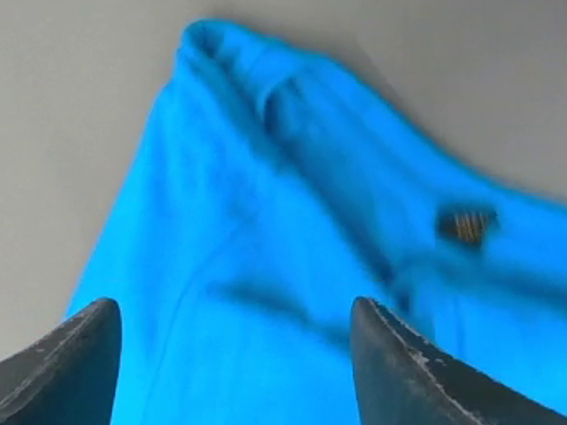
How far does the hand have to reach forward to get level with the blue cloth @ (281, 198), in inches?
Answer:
3.3
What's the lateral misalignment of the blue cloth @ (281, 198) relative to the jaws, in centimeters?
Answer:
right by 1.6
